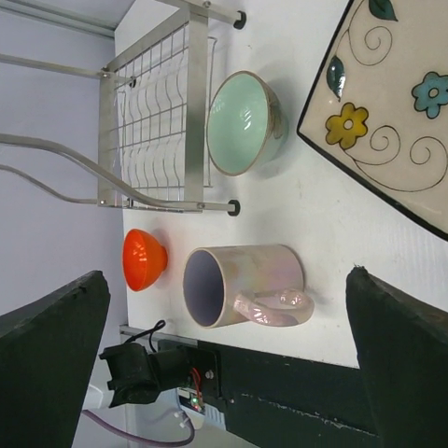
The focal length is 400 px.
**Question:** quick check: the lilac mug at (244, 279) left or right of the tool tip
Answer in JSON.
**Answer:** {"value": "right"}

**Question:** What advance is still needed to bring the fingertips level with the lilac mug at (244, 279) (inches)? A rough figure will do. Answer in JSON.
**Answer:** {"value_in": 5}

